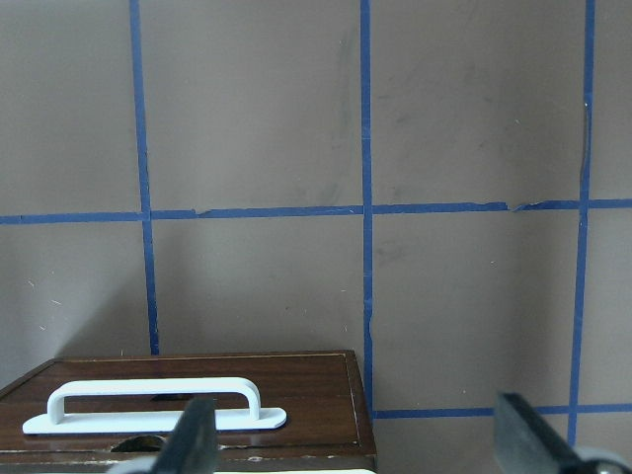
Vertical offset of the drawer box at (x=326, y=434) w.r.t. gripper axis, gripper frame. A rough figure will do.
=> 0.11 m down
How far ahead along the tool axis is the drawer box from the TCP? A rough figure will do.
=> 0.18 m
